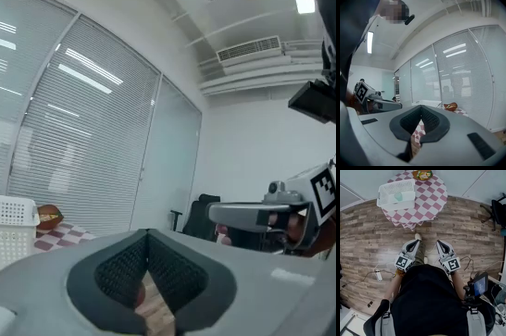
Please tell me the depth of pixel 103,112 as seen from the camera. Use mm. Number only.

1037

I want the one farther from the camera, pixel 46,181 or pixel 107,146.

pixel 107,146

is pixel 180,155 further away than 1100 mm from cam
(yes/no)

Yes.

Judging by depth only, is pixel 29,192 nearer to the viewer than pixel 205,116? (yes/no)

Yes.

If I'm looking through this camera, how far away is pixel 193,156 (mm)? Number only.

2159

